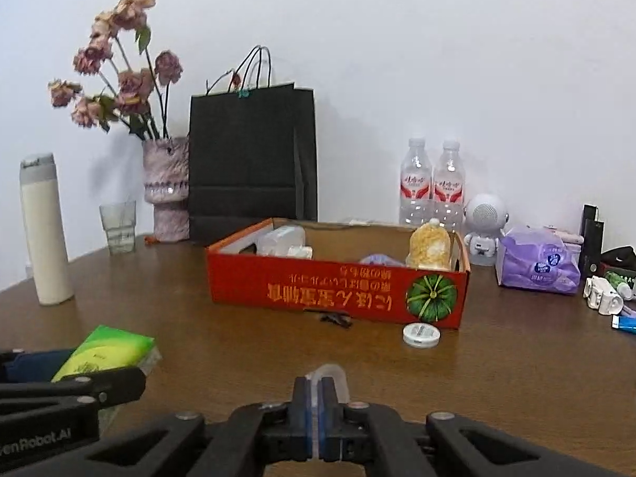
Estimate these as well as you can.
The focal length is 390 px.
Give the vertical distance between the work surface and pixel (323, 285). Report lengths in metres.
It's 0.041 m up.
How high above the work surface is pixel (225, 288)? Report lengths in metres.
Its height is 0.022 m.
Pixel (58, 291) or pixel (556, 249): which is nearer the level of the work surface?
Pixel (58, 291) is lower.
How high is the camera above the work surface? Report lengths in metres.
The camera is at 0.201 m.
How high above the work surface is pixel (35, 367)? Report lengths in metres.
Its height is 0.100 m.
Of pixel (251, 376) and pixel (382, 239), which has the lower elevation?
Pixel (251, 376) is lower.
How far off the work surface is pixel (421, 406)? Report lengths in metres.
Its height is 0.000 m.
